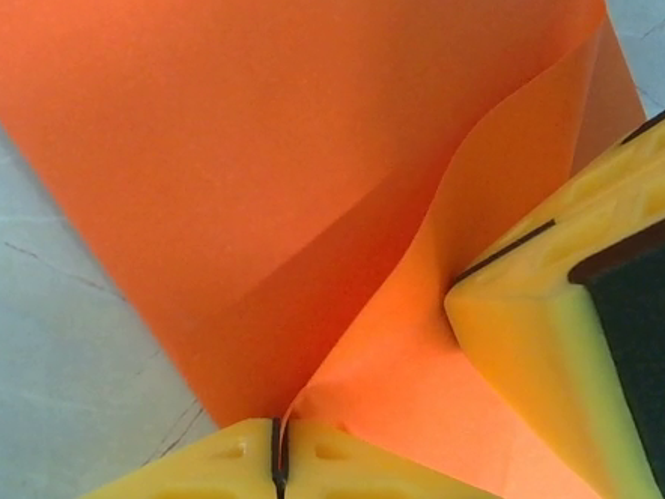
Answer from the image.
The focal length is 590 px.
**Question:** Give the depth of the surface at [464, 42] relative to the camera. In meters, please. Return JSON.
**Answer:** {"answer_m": 0.097}

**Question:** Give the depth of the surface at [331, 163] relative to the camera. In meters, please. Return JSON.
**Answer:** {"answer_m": 0.091}

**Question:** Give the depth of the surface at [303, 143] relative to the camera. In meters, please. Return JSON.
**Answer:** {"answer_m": 0.089}

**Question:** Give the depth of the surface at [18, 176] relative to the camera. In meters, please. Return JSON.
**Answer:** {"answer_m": 0.075}

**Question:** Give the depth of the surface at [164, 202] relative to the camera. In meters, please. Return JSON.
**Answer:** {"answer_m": 0.083}

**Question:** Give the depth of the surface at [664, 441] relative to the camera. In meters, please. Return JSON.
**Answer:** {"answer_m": 0.066}

